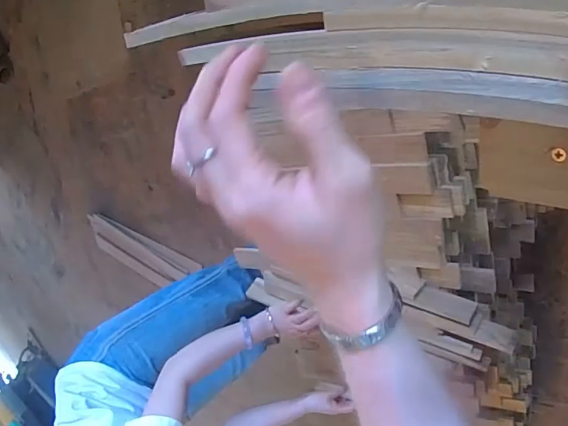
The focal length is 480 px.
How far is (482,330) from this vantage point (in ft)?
2.260

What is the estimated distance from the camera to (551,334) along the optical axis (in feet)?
3.718

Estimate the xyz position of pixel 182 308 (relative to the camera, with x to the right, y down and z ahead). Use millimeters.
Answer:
(-243, 208, 1088)

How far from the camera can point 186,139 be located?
24.3cm

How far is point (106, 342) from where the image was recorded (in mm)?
973

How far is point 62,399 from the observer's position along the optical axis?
34.79 inches

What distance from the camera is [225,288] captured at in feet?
3.762

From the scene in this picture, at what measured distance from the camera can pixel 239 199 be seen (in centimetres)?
22.6

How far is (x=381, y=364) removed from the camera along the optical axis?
10.32 inches

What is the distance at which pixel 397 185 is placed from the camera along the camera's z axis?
70.8 centimetres
